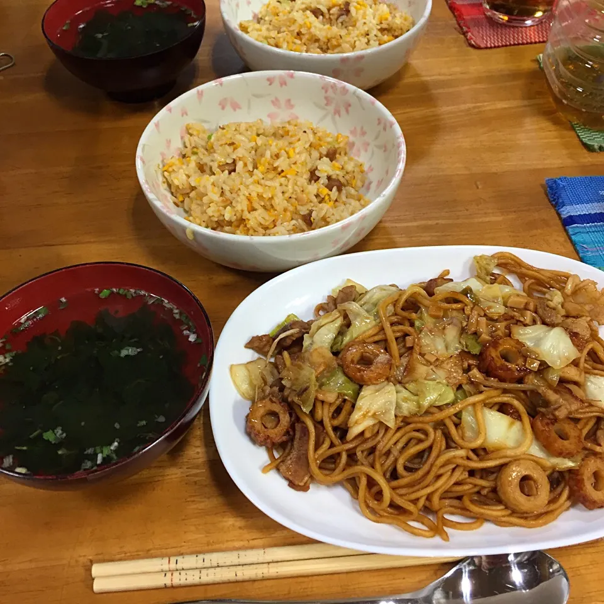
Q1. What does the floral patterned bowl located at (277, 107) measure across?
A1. Close to 0.173 m.

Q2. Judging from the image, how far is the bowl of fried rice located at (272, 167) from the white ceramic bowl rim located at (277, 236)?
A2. approx 0.072 m

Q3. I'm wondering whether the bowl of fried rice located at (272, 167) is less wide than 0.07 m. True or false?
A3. False.

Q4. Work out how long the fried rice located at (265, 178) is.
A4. Around 0.125 m, longest side.

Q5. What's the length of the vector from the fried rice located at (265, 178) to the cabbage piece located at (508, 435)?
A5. Around 0.212 m, point to point.

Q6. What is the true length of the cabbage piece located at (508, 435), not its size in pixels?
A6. Estimated 0.065 m.

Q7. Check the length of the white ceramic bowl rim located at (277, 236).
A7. It measures roughly 0.158 m.

